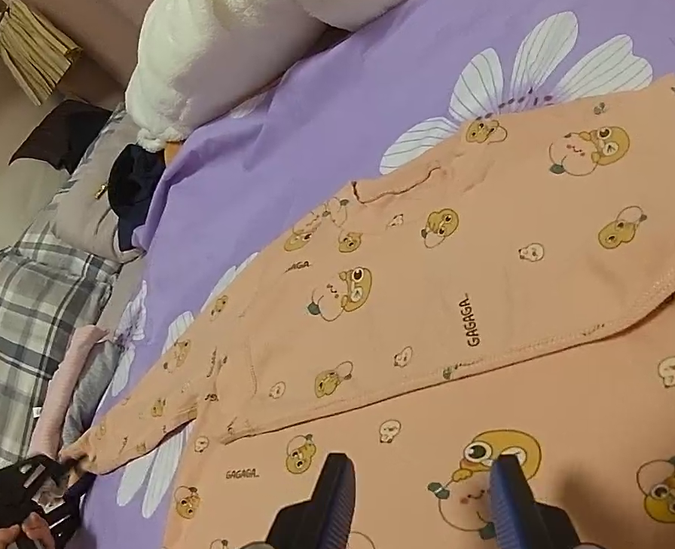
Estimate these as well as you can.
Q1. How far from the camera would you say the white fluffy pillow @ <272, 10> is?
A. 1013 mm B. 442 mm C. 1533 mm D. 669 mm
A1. B

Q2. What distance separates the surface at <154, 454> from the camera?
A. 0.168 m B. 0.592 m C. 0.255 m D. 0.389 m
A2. D

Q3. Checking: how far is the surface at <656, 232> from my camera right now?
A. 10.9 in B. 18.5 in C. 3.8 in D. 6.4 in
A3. D

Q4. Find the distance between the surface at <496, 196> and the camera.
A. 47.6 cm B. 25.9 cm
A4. B

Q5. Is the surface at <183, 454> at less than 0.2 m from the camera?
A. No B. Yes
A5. A

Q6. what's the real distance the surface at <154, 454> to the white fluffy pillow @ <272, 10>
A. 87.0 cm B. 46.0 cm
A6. B

